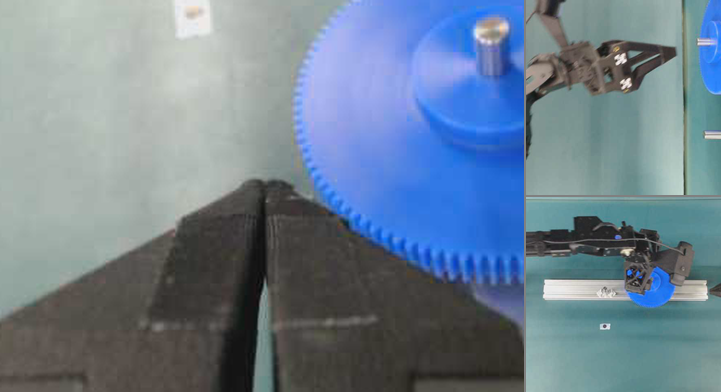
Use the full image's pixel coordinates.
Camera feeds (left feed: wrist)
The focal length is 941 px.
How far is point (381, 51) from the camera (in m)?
0.358
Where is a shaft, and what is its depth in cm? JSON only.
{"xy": [492, 45], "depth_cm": 31.5}
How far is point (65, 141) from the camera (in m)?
0.448
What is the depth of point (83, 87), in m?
0.466
